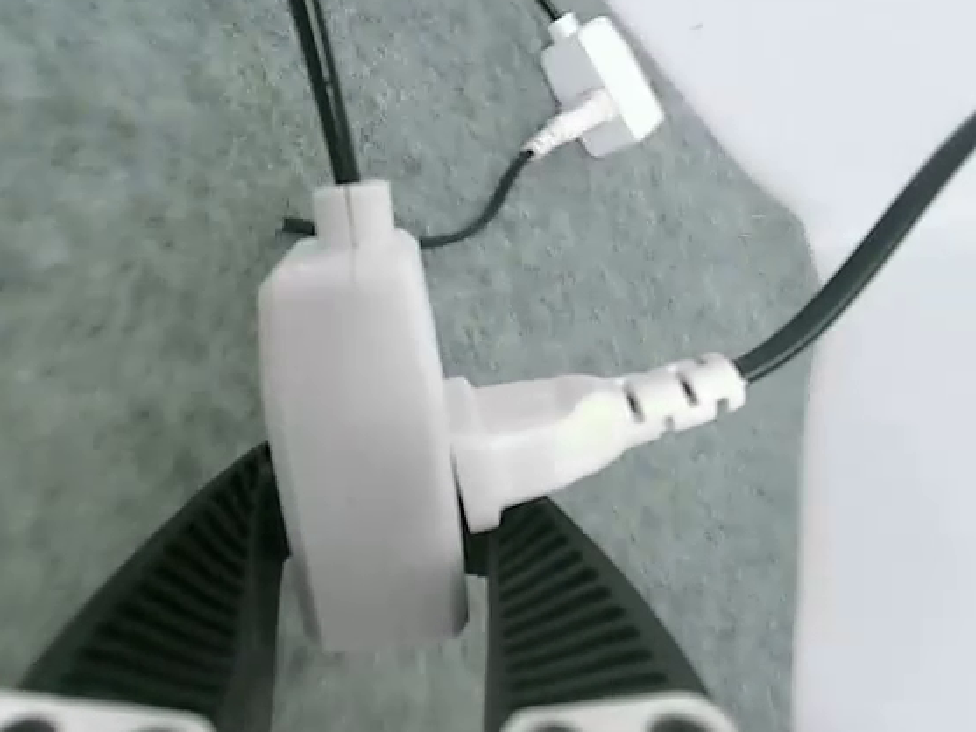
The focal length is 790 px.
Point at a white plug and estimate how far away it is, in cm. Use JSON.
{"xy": [587, 62], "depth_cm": 32.8}
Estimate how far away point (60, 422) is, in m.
0.178
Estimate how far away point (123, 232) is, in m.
0.195
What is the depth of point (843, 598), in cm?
43.5
